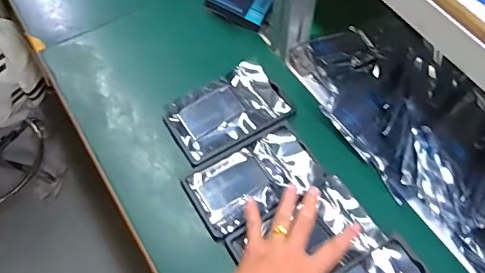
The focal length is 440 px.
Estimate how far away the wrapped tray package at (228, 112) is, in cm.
59.2
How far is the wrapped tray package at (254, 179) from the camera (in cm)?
54.8
